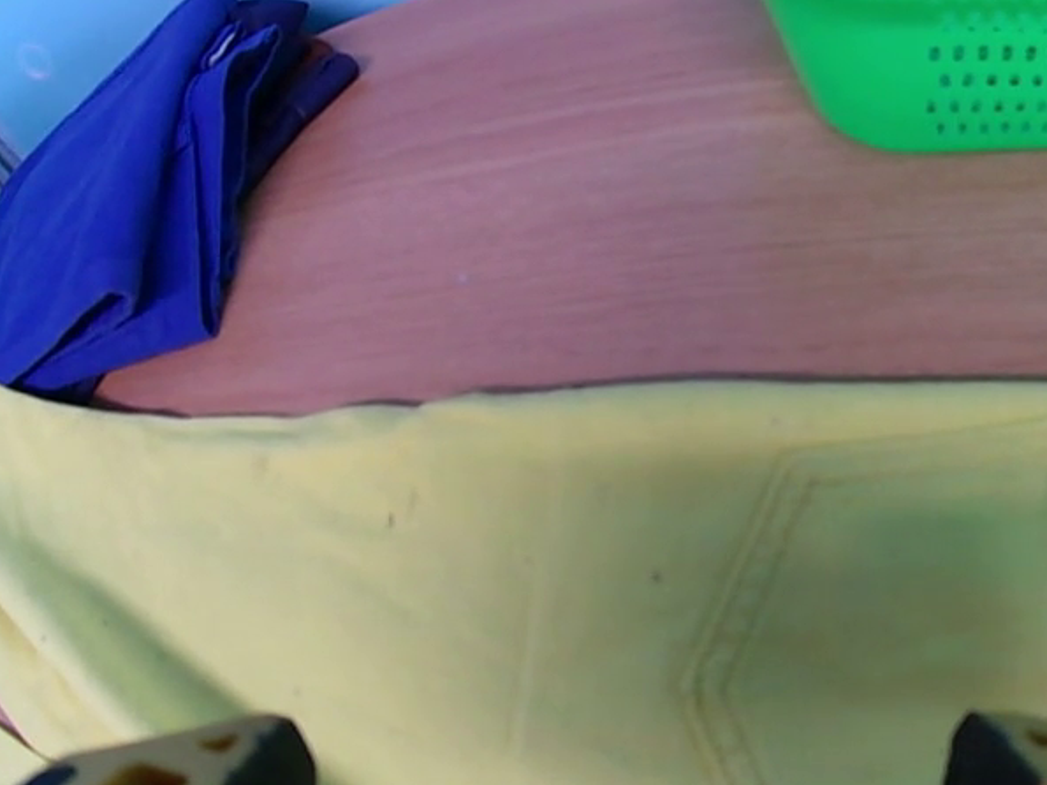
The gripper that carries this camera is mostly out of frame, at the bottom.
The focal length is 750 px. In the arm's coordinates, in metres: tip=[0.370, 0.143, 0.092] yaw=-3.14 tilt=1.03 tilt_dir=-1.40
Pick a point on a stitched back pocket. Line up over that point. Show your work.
Stitched back pocket: pixel (894, 623)
Spot straight below the gripper: (728, 774)
Gap right in the picture ≈ 0.041 m
Gap up in the picture ≈ 0.032 m
Picture right, in the arm's axes = (cos(yaw), sin(yaw)) = (cos(-3.14), sin(-3.14)) = (-1.000, -0.002)
Picture up, in the arm's axes = (-sin(yaw), cos(yaw)) = (0.002, -1.000)
Move = gap right × picture right + gap up × picture up = 0.041 × (-1.000, -0.002) + 0.032 × (0.002, -1.000) = (-0.041, -0.032) m
Goal = tip + move = (0.370, 0.143) + (-0.041, -0.032) = (0.329, 0.111) m
Distance to move = √((-0.041)² + (-0.032)²) = 0.052 m
Lined up before the move (within 0.02 m)? 0.052 ≥ 0.02, so no
